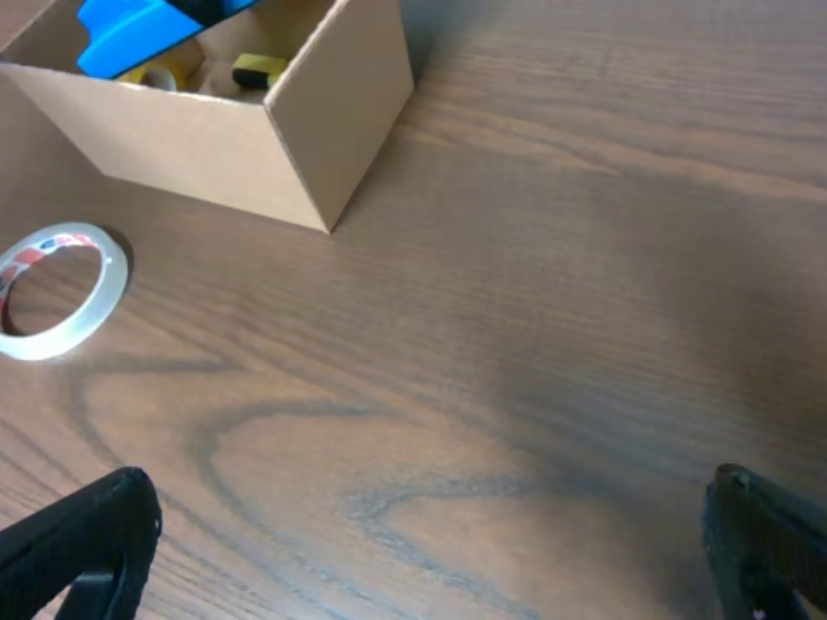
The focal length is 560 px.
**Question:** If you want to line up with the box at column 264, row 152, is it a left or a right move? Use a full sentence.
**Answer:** In this image, the box at column 264, row 152 sits on the gripper's left.

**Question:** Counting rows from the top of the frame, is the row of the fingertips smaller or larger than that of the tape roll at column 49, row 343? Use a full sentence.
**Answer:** The row number is larger for the fingertips.

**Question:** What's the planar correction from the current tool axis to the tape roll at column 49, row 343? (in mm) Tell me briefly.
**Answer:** Shift 223 millimetres left and 84 millimetres down.

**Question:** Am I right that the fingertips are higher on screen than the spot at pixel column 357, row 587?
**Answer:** Yes.

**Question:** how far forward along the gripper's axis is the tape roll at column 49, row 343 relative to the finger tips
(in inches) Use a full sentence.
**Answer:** The forward distance from the fingertips along the gripper's axis to the tape roll at column 49, row 343 is 8.4 inches.

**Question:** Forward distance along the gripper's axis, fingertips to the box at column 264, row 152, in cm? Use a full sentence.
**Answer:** The approach-axis offset between the TCP and the box at column 264, row 152 is 22.4 centimetres.

